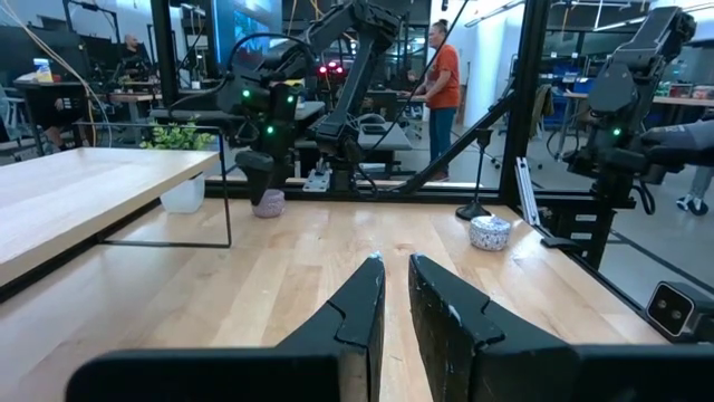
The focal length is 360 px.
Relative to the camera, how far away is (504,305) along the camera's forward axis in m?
0.430

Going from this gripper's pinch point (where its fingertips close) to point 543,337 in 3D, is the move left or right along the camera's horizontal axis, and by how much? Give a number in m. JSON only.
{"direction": "right", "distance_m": 0.020}

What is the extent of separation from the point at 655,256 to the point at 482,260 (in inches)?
108.45

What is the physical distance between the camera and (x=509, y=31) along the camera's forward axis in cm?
424.1

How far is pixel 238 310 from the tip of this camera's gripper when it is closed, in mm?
340

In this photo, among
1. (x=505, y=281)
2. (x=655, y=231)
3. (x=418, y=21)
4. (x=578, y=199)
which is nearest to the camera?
(x=505, y=281)

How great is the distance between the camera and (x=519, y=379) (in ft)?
0.150

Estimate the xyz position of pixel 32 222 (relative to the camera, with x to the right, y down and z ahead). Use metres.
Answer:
(-0.225, 0.012, 0.245)

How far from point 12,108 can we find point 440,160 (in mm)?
4413

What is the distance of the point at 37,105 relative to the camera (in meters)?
3.320

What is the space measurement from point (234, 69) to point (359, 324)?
0.596 metres

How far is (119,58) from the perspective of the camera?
12.591 ft

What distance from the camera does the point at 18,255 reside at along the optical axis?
0.662ft

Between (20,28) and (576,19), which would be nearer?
(20,28)

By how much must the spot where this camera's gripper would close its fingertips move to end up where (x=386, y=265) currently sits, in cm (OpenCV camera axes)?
(2.8, 6.7, 40.5)

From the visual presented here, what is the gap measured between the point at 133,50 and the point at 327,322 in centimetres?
487.6

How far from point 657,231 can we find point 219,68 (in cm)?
363.8

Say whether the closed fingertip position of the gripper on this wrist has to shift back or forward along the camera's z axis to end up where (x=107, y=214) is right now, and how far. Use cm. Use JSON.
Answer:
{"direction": "forward", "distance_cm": 16.5}

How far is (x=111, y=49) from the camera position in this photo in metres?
3.749

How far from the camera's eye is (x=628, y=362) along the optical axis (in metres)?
0.035

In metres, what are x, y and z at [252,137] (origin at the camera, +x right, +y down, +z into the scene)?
(-0.185, -0.115, 0.621)

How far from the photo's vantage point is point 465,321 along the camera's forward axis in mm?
66

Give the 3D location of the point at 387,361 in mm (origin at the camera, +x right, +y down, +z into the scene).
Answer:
(26, 146, 337)

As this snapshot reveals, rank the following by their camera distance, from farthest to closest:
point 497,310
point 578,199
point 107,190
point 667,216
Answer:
1. point 667,216
2. point 578,199
3. point 107,190
4. point 497,310

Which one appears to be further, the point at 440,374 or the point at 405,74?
the point at 405,74

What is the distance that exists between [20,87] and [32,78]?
0.128 metres

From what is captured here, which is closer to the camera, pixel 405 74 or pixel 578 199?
pixel 578 199
